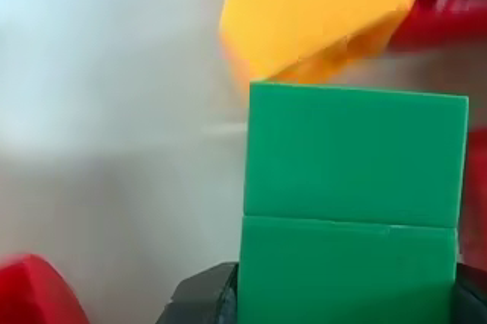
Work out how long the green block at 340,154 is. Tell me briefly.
1.3 inches end to end.
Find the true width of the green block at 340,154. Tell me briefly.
Just about 0.8 inches.
